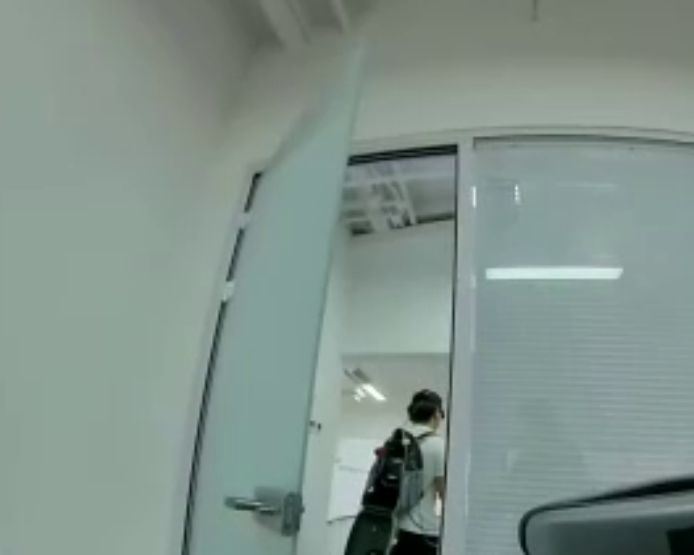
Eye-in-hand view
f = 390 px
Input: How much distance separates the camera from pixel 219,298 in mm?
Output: 1492
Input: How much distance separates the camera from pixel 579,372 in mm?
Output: 943
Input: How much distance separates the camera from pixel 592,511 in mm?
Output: 117
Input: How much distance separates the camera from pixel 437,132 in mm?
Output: 1531
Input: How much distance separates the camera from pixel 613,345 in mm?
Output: 947
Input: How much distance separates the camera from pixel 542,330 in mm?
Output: 1036
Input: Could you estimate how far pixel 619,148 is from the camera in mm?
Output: 1270
